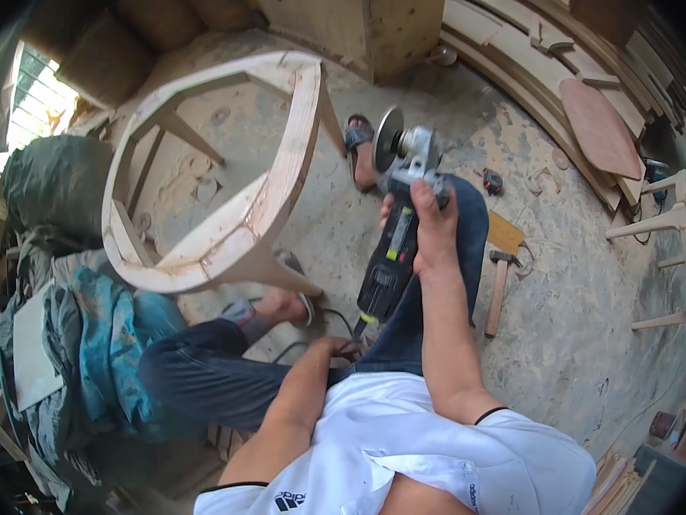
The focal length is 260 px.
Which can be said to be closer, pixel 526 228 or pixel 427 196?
pixel 427 196

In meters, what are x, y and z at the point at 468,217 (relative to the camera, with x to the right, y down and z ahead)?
(0.194, -0.063, 0.373)

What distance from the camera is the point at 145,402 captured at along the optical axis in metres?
0.475

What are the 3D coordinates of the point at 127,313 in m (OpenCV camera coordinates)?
(-0.585, 0.146, 0.528)

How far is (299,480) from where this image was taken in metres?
0.189

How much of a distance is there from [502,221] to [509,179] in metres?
0.165

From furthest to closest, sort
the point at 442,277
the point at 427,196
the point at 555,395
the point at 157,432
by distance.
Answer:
the point at 555,395
the point at 157,432
the point at 442,277
the point at 427,196

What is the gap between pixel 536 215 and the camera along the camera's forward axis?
29.24 inches

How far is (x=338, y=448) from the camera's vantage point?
8.71 inches

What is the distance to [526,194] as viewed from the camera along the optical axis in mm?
760

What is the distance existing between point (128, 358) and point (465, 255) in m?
0.816

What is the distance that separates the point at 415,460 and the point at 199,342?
0.393 m

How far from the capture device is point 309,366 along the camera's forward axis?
424mm

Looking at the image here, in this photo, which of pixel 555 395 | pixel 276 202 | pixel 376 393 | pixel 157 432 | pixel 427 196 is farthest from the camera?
pixel 555 395

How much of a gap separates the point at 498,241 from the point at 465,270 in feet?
1.647

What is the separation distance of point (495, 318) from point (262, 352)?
743 millimetres

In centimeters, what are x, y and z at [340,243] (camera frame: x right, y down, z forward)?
(-0.9, -4.1, 80.6)

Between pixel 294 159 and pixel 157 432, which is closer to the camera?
pixel 294 159

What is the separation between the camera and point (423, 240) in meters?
0.301

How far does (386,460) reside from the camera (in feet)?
0.623

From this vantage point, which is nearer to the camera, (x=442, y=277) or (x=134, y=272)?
(x=442, y=277)

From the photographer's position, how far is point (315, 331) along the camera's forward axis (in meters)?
0.768

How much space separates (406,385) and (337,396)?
0.395ft
